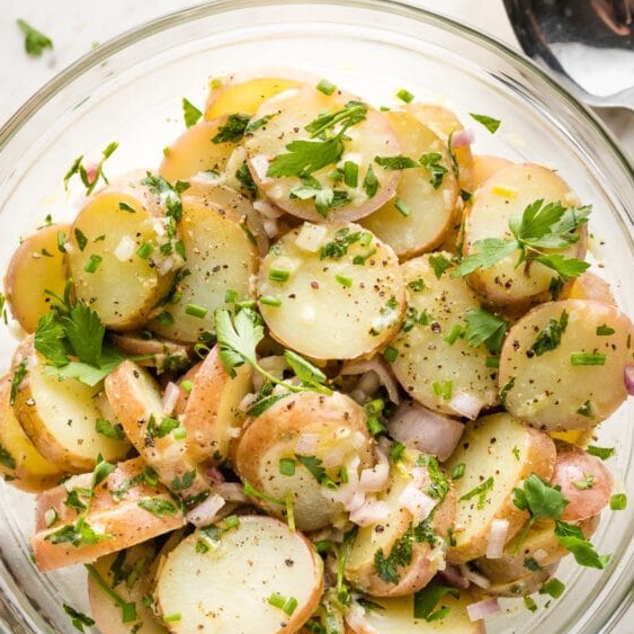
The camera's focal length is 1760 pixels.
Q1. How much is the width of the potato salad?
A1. 177 millimetres

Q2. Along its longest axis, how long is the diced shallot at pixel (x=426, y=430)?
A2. 19 millimetres

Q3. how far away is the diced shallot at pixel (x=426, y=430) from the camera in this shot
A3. 482 millimetres

